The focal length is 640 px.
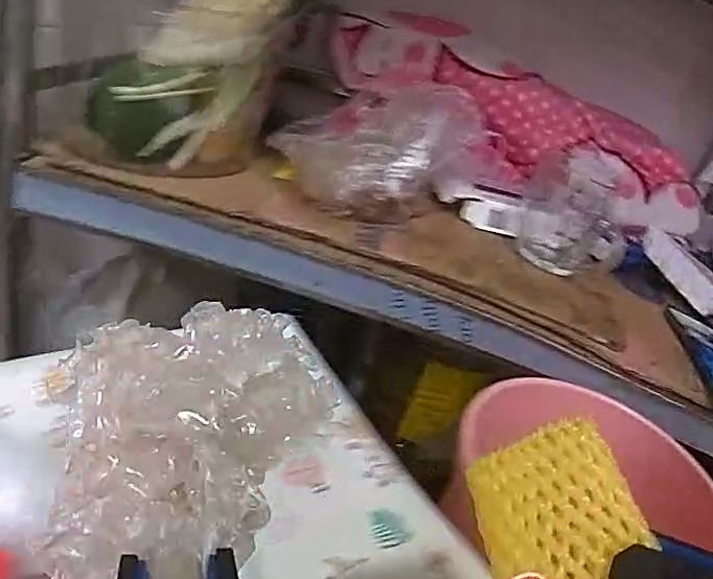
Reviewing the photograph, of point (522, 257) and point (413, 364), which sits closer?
point (522, 257)

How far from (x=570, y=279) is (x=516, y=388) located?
0.582 feet

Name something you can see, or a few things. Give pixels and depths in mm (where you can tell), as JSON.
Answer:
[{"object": "yellow foam mesh sleeve", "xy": [548, 538]}, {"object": "pink plastic bucket", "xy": [695, 476], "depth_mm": 415}]

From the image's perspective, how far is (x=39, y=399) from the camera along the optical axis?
0.971 feet

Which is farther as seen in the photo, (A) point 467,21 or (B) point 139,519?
(A) point 467,21

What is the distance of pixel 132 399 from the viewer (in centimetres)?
14.0

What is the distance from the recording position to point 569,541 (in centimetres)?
19.1

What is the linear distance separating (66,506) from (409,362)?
0.68 m

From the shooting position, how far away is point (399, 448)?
2.615 ft

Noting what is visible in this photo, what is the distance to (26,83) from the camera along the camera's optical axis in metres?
0.49

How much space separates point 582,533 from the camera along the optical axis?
19.2cm

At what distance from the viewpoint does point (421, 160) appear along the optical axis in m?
0.51

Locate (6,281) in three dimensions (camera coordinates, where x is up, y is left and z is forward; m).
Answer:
(0.017, 0.335, 0.559)

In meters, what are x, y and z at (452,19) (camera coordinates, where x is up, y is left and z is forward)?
(0.340, -0.137, 0.761)

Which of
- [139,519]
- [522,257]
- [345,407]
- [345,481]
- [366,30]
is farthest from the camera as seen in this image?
[366,30]

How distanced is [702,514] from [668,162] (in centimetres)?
43.5

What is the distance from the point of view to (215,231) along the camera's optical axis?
50.4 cm

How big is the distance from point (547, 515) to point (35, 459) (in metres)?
0.18
